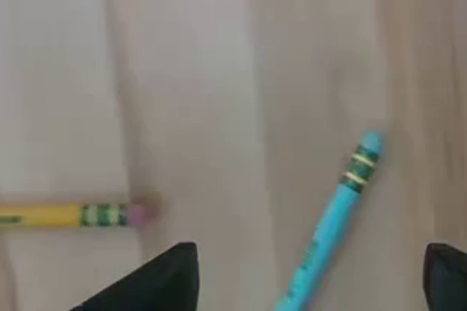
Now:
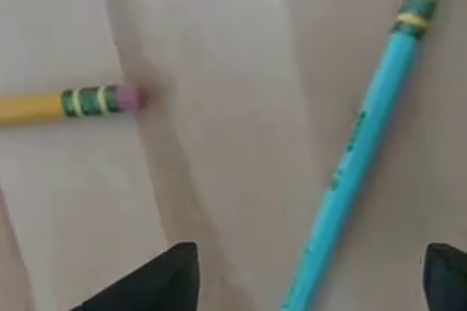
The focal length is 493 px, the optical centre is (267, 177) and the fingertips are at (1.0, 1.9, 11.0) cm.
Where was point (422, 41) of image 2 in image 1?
[360, 195]
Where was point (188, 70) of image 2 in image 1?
[183, 198]
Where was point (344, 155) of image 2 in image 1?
[299, 273]
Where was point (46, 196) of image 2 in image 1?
[54, 288]
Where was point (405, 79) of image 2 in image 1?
[348, 220]
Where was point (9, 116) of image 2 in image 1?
[33, 222]
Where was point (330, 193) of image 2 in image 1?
[286, 300]
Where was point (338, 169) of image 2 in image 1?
[294, 283]
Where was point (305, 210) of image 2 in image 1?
out of view
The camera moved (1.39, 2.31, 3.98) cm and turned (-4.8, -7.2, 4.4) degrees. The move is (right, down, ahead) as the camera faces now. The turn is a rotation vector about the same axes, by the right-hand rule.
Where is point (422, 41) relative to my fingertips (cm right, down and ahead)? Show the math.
Same point in image 1: (360, 195)
Lens distortion: small
With the camera's turn undone = (360, 195) rotated by (4.8, 7.2, -4.4) degrees = (426, 144)
Disparity in y = 144 - 41 = 103 px
Pixels from centre = 144 - 177 = -33 px
Depth = (focal length * move down - pixels from centre * move ahead) / disparity = (493 * 2.31 - (-33) * 3.98) / 103 = (1138.83 - (-131.34)) / 103 = 1270.17 / 103 = 12.3 cm
Right of the camera = (x - centre x) * depth / focal length = (422 - 267) * 12.3 / 493 = 3.9 cm
Down from the camera = (y - centre y) * depth / focal length = (41 - 177) * 12.3 / 493 = -3.4 cm
Offset = (right, down, depth) - fingertips = (3.9, -3.4, 12.3) - (1.0, 1.9, 11.0) = (2.9, -5.3, 1.3) cm
Between the fingers? no
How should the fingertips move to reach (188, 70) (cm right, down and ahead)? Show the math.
Same point in image 1: (183, 198)
Lens distortion: small
With the camera's turn undone = (183, 198) rotated by (4.8, 7.2, -4.4) degrees = (246, 161)
Disparity in y = 161 - 70 = 91 px
Pixels from centre = 161 - 177 = -16 px
Depth = (focal length * move down - pixels from centre * move ahead) / disparity = (493 * 2.31 - (-16) * 3.98) / 91 = (1138.83 - (-63.68)) / 91 = 1202.51 / 91 = 13.2 cm
Right of the camera = (x - centre x) * depth / focal length = (188 - 267) * 13.2 / 493 = -2.1 cm
Down from the camera = (y - centre y) * depth / focal length = (70 - 177) * 13.2 / 493 = -2.9 cm
Offset = (right, down, depth) - fingertips = (-2.1, -2.9, 13.2) - (1.0, 1.9, 11.0) = (-3.1, -4.8, 2.2) cm
Between the fingers? no
